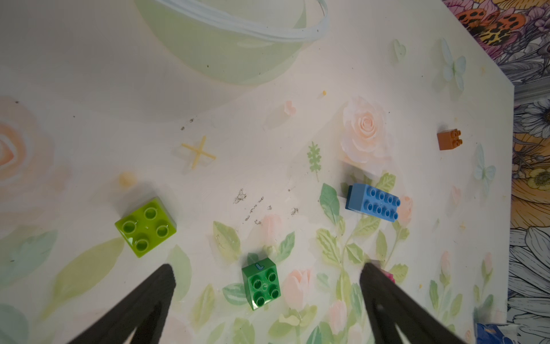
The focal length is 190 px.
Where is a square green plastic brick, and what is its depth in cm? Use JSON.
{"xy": [147, 226], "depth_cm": 15.4}
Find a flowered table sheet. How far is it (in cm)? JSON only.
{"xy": [104, 103], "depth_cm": 16.1}
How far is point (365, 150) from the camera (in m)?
0.292
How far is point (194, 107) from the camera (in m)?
0.191
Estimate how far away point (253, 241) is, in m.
0.210
